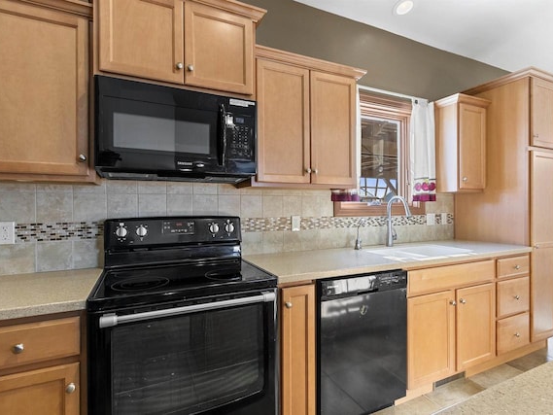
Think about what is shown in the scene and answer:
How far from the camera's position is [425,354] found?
1.99 meters

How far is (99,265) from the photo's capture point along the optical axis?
1.80 m

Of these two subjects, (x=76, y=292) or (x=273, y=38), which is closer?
(x=76, y=292)

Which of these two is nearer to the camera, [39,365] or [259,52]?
[39,365]

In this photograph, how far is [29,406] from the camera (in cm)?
115

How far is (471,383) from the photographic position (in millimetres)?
2234

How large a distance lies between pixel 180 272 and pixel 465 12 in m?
2.99

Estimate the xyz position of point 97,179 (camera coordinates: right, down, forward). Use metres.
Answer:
(-0.88, -0.14, 1.58)

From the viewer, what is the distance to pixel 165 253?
1.82 m

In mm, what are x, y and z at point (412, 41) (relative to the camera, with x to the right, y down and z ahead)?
(1241, -1514, 2864)

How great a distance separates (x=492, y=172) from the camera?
9.23 feet

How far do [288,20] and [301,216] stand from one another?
56.5 inches

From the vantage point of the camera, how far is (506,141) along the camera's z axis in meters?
2.71

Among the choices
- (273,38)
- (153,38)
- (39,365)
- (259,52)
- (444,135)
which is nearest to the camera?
(39,365)

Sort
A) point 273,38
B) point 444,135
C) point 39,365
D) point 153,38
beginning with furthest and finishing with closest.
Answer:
1. point 444,135
2. point 273,38
3. point 153,38
4. point 39,365

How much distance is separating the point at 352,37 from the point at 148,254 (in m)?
2.27

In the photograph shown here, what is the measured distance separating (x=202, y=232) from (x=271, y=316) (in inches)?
27.7

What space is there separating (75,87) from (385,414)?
243cm

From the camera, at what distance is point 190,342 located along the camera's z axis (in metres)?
1.33

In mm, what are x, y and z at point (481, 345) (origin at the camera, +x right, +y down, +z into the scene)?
(1472, 990, 2246)

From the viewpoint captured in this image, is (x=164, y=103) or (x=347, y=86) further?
(x=347, y=86)

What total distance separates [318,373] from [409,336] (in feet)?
2.16

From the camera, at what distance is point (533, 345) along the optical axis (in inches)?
105
